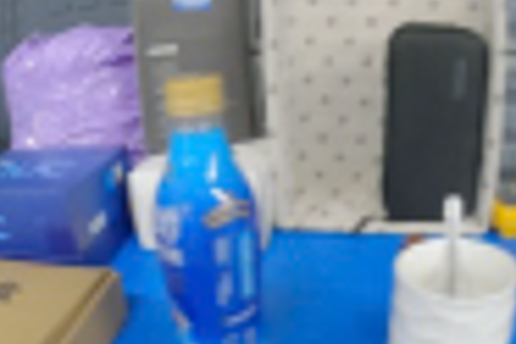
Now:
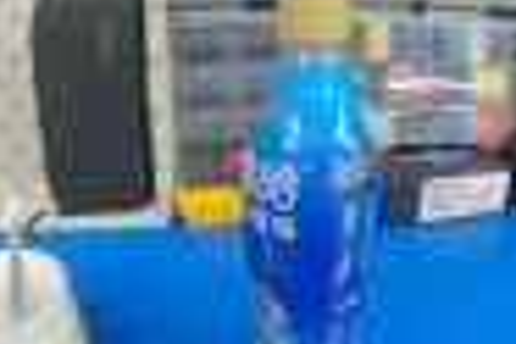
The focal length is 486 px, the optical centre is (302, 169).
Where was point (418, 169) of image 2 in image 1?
out of view
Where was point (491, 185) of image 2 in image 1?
out of view
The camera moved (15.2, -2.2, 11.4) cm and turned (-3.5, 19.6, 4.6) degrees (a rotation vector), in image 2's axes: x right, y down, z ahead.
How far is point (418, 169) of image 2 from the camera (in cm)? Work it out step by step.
Same point in image 1: out of view, so can't triangulate
Estimated depth ~ 46.8 cm
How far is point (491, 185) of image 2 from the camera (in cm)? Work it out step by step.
Same point in image 1: out of view, so can't triangulate
Estimated depth ~ 46.7 cm
